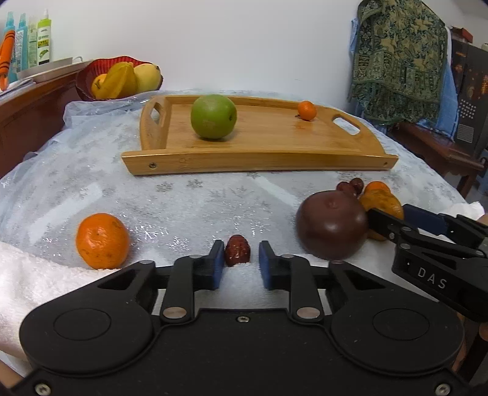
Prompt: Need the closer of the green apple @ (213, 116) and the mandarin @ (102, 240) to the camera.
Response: The mandarin

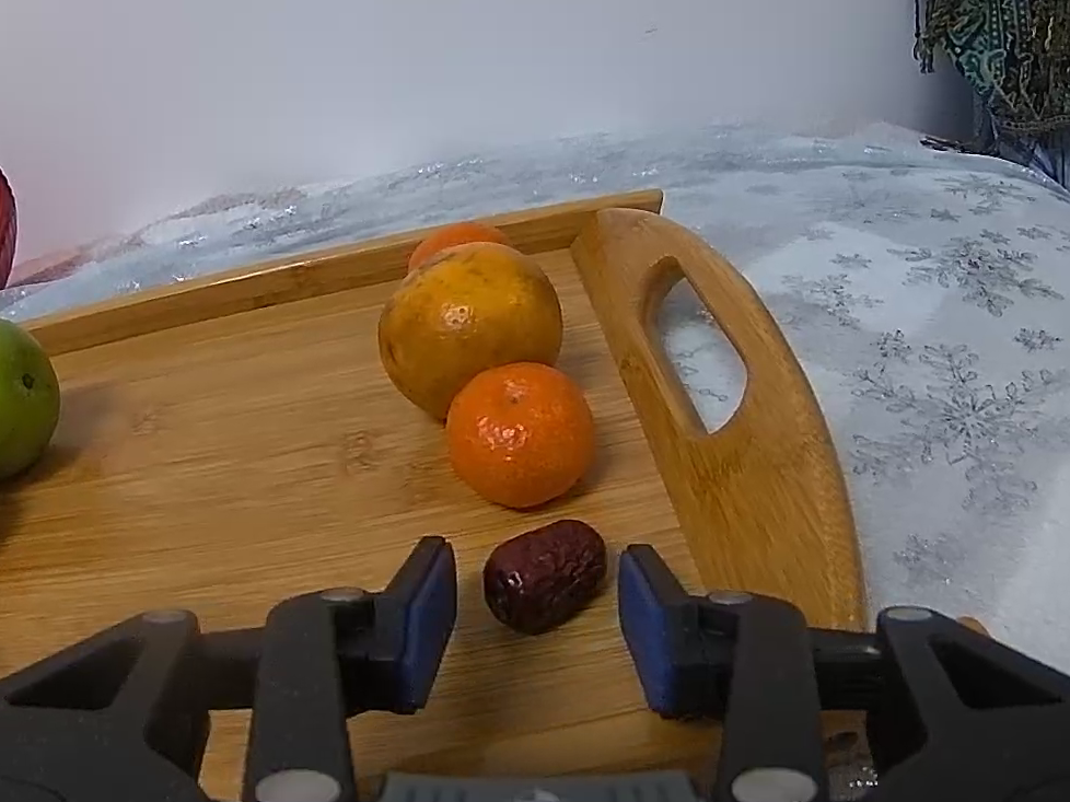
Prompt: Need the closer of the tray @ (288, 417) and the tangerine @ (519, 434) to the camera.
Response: The tangerine

